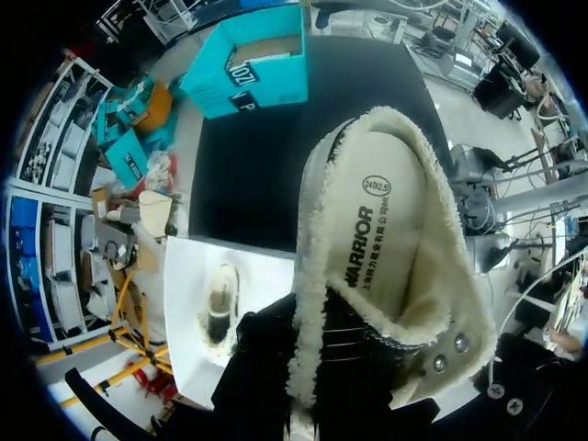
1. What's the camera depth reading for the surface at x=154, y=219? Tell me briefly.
The camera is separated from the surface at x=154, y=219 by 107.3 centimetres.
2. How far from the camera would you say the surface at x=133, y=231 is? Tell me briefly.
From the lens, the surface at x=133, y=231 is about 103.5 centimetres away.
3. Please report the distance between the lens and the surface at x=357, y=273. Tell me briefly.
The surface at x=357, y=273 sits 11.3 centimetres from the camera.
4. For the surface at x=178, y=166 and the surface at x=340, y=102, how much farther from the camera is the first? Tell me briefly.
The extra depth of the surface at x=178, y=166 over the surface at x=340, y=102 is 78.6 centimetres.
